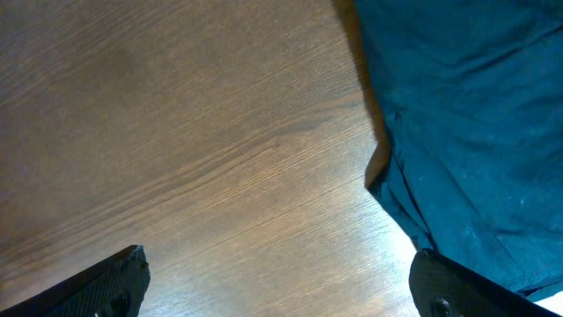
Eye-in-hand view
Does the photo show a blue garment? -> Yes
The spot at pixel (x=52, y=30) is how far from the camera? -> 29.8 centimeters
